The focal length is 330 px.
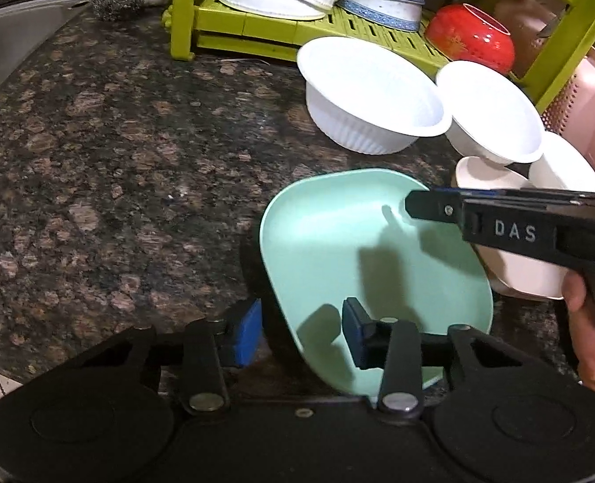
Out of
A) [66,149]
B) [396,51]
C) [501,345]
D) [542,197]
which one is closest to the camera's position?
[501,345]

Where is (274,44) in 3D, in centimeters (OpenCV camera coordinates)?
(-2.4, -19.2, 28.1)

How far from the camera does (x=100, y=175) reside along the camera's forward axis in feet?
0.64

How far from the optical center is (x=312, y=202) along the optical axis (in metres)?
0.20

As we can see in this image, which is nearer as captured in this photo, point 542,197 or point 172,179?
point 542,197

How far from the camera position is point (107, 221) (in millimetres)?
181

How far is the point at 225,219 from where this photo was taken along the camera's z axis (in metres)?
0.20

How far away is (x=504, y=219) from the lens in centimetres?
11.7

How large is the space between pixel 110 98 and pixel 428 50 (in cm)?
34.3

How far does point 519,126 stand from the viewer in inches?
10.82

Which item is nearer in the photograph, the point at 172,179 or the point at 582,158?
the point at 172,179

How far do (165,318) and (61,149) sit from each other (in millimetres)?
161

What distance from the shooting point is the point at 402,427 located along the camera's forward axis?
2.10 inches

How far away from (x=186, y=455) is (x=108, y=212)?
0.18m

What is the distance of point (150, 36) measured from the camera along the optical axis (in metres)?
0.30

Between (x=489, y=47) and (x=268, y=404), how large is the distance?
39.9 centimetres

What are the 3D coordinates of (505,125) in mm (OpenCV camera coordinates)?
(224, -124, 288)
